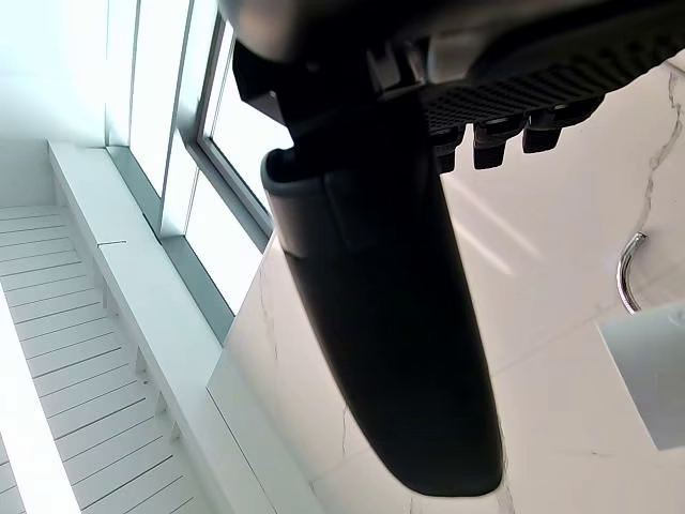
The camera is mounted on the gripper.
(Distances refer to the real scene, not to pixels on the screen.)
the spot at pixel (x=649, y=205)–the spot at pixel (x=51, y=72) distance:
8.1 feet
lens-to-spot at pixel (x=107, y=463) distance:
4.6 feet
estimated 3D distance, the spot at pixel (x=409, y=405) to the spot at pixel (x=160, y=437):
6.3 feet
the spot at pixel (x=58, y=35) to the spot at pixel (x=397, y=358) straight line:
7.6 feet
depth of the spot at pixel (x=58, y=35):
5.0 feet
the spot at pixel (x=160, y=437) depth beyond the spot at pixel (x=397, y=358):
4.9 feet
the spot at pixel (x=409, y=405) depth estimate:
0.2 feet
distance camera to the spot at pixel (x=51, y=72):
5.3 feet
